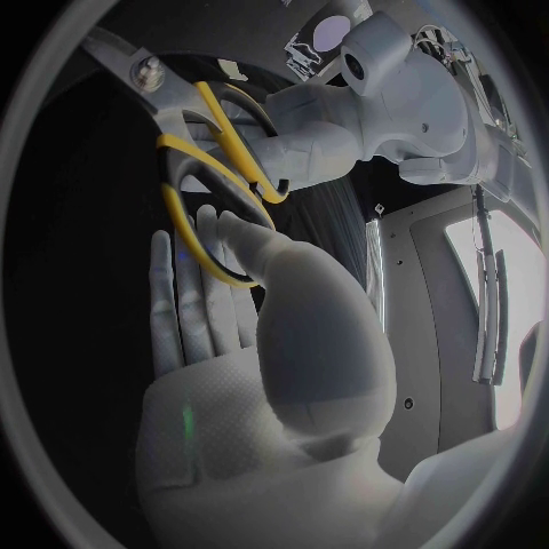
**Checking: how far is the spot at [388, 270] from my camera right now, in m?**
1.605 meters

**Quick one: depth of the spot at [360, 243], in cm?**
180.9 centimeters

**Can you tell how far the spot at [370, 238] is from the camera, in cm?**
212.7 centimeters

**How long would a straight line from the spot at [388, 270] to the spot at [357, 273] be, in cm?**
58.0 centimeters

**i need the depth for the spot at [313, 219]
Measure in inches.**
35.3 inches

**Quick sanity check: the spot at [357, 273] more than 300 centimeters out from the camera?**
no

